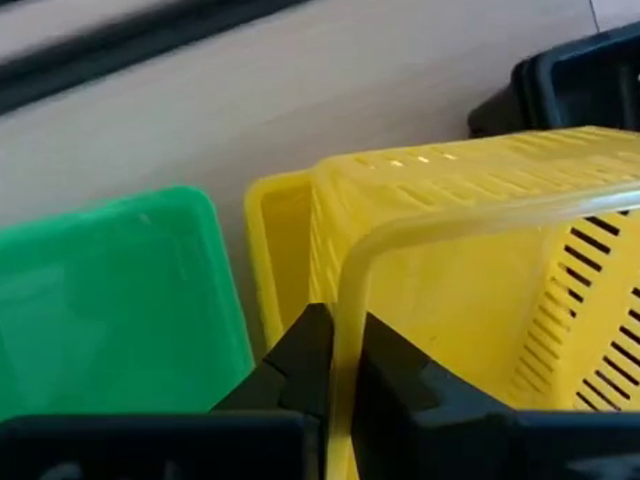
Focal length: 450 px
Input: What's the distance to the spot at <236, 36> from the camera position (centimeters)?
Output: 20
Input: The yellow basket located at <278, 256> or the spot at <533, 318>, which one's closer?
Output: spot at <533, 318>
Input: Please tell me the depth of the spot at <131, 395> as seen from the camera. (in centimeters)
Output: 20
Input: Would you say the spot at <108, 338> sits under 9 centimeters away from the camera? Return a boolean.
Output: False
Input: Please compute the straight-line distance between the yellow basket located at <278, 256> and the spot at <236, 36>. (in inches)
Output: 4
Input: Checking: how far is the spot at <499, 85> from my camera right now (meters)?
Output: 0.24
